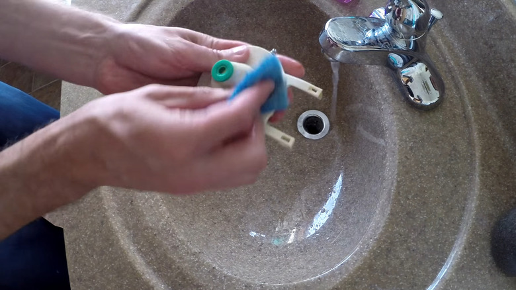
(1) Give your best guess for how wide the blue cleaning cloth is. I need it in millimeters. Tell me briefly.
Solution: 48 millimetres or so.
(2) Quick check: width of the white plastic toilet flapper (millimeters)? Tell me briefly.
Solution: That'd be about 76 millimetres.
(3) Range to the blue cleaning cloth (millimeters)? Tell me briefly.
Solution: It's 402 millimetres away.
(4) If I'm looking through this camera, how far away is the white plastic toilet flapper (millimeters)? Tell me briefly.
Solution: Maybe 458 millimetres.
